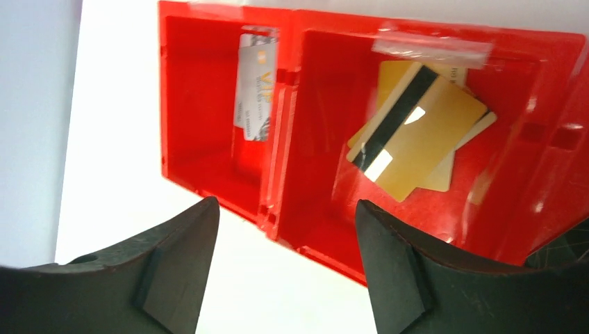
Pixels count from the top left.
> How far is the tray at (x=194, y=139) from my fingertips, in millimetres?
About 157mm
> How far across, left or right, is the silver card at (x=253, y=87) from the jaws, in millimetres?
33mm to the left
